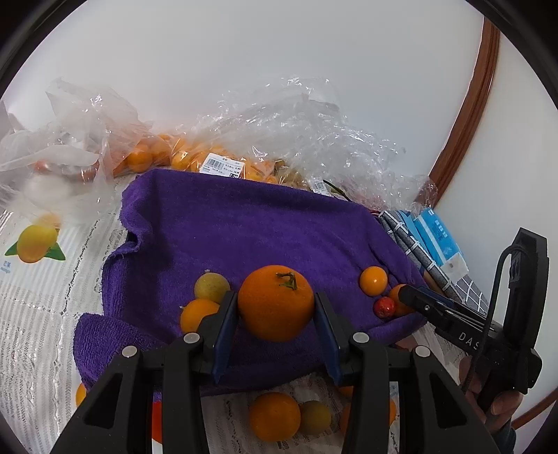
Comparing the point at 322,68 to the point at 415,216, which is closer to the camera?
the point at 322,68

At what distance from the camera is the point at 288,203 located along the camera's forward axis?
0.936 ft

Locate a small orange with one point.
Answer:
(197,314)

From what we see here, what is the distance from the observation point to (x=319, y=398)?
0.414 ft

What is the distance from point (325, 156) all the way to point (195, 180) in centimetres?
25.6

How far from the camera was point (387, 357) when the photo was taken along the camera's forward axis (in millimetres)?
68

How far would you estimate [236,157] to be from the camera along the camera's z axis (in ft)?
0.97

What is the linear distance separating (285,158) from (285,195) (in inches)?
4.20

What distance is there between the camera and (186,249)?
182 millimetres

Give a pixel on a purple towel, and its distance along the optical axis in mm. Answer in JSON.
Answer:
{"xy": [244, 231], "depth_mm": 230}

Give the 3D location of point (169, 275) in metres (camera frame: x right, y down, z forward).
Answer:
(-0.084, 0.026, 0.155)

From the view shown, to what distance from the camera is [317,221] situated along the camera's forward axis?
0.997 feet

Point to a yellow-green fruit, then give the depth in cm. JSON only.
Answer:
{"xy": [211, 287], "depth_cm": 13.6}

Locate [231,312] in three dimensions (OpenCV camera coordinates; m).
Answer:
(-0.021, 0.033, 0.097)

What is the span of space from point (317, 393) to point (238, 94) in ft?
1.37

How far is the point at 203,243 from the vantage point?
195mm

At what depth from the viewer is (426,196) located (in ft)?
1.79

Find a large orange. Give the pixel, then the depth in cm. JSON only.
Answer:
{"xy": [275, 302], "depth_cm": 10.1}

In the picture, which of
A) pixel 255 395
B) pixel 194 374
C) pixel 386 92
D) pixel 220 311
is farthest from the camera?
pixel 386 92

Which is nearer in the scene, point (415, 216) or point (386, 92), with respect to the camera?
point (386, 92)

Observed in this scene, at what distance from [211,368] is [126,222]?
12.6 cm
